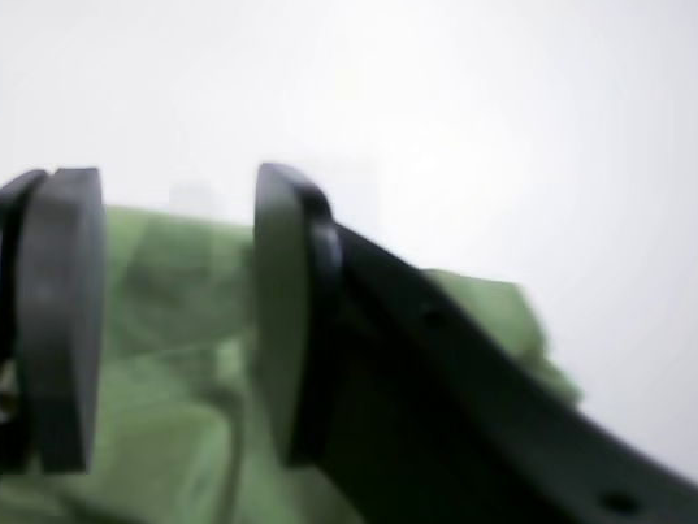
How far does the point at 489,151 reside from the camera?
27.4 centimetres

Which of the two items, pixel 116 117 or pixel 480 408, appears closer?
pixel 480 408

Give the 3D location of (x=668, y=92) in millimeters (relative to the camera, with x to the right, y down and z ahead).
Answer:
(116, -65, 305)

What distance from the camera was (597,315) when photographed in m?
0.275

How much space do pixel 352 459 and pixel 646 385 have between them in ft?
0.679

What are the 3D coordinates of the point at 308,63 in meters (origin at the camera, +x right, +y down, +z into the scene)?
(-0.015, -0.070, 0.253)

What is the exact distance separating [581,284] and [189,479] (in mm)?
153

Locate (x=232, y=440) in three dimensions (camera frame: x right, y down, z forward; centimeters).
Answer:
(-3.6, 5.4, 21.7)

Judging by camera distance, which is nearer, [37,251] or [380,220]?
[37,251]

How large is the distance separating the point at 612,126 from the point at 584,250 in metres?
0.050

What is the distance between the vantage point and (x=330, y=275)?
9.2 centimetres

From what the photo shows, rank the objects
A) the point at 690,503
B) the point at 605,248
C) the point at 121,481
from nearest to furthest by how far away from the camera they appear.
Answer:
the point at 690,503 → the point at 121,481 → the point at 605,248

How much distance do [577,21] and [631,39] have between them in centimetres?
2.2

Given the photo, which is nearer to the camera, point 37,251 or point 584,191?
point 37,251

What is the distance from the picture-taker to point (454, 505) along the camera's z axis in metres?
0.071

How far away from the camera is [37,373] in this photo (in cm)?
8.4

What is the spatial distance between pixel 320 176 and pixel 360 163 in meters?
0.016

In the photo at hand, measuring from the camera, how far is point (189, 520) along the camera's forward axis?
0.207m

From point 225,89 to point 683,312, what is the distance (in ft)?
0.586

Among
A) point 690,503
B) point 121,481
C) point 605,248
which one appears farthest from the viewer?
point 605,248

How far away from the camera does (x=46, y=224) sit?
0.087 metres

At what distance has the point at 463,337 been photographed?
0.268ft

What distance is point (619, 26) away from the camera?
304mm
